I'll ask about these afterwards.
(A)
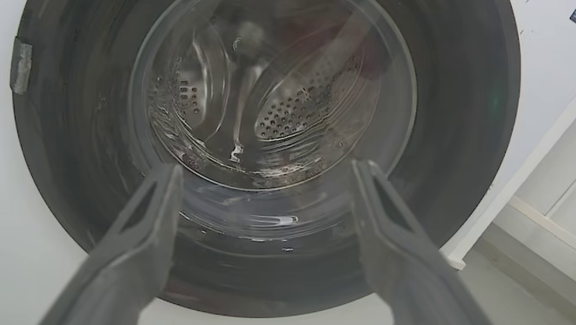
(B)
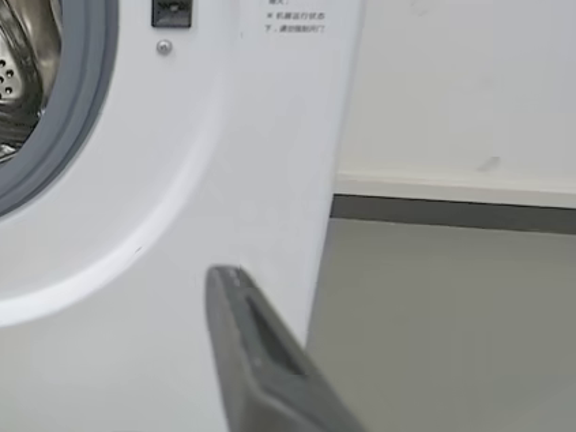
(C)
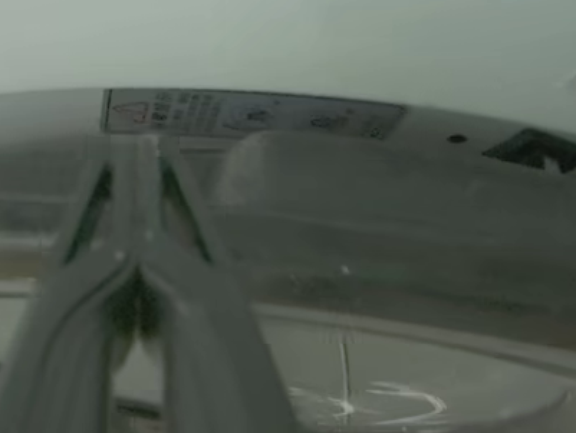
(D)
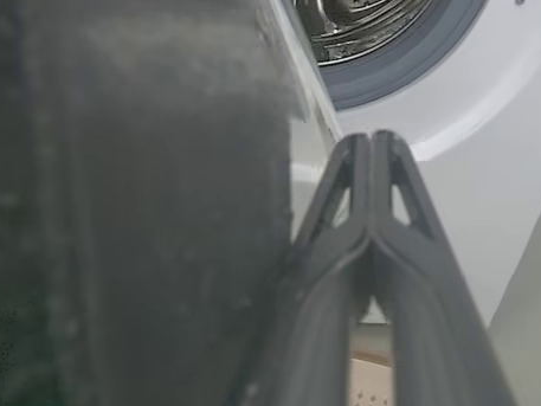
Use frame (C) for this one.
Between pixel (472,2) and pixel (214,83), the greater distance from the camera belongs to pixel (214,83).
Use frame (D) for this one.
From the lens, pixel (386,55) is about 54.8 cm away.
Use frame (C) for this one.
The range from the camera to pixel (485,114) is 16.9 cm.
